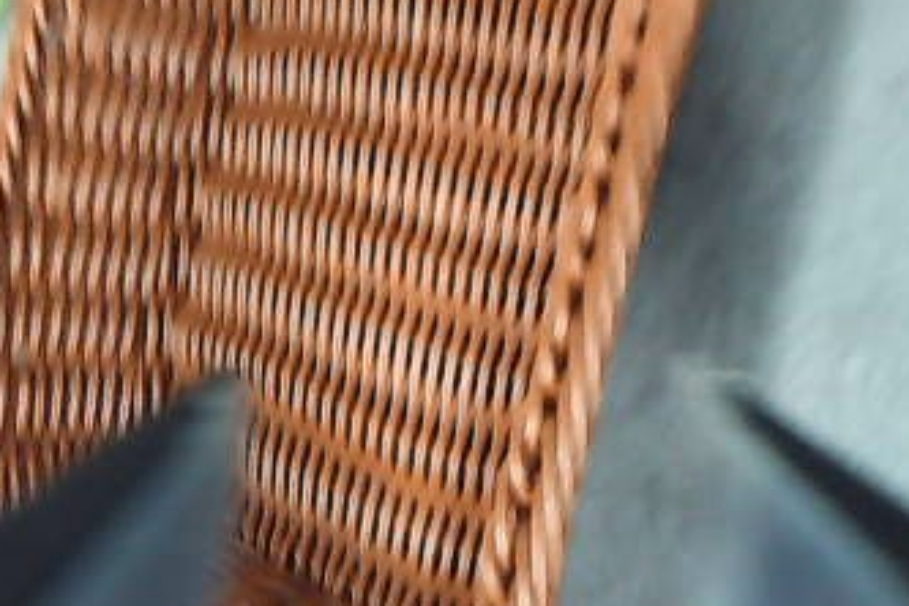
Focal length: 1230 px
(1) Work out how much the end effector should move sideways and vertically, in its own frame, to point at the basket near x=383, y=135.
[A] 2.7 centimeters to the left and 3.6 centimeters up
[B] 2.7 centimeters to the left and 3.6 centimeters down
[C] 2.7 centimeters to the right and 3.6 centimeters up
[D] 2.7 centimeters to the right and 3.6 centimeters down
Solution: [B] 2.7 centimeters to the left and 3.6 centimeters down
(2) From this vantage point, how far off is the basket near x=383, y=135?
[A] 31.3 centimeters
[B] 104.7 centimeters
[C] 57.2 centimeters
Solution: [A] 31.3 centimeters
